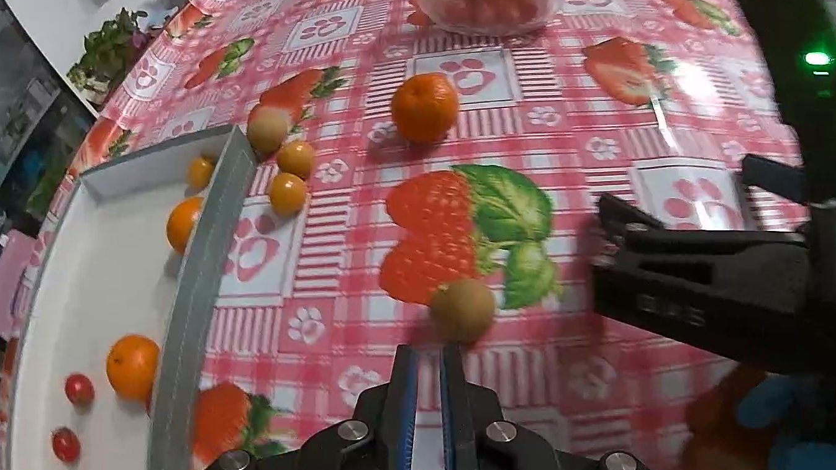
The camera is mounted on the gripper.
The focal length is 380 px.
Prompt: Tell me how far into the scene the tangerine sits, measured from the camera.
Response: About 19.7 centimeters

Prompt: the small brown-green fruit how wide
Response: About 2.6 centimeters

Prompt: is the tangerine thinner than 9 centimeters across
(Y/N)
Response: Y

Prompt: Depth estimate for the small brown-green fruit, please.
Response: About 14.9 centimeters

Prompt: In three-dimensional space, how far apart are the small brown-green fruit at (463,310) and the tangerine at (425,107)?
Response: About 11.3 centimeters

